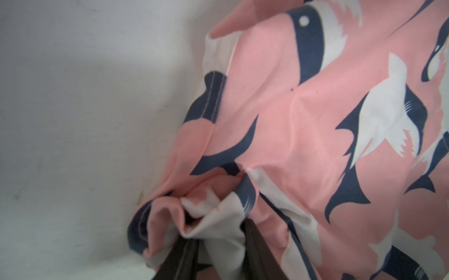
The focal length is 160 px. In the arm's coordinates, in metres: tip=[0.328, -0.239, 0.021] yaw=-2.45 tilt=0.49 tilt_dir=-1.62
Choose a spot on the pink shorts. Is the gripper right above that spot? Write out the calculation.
Pink shorts: pixel (279, 109)
Spot straight below the gripper: (222, 226)
Gap right in the picture ~ 0.032 m
Gap up in the picture ~ 0.066 m
Picture right, in the arm's axes = (cos(yaw), sin(yaw)) = (cos(-2.45), sin(-2.45)) = (-0.770, -0.638)
Picture up, in the arm's axes = (-sin(yaw), cos(yaw)) = (0.638, -0.770)
Move = gap right * picture right + gap up * picture up = 0.032 * (-0.770, -0.638) + 0.066 * (0.638, -0.770) = (0.017, -0.071) m
New position = tip + move = (0.328, -0.239) + (0.017, -0.071) = (0.345, -0.310) m
Distance to move = sqrt(0.017**2 + (-0.071)**2) = 0.073 m
Lined up (within 0.02 m)? 0.073 >= 0.02, so no
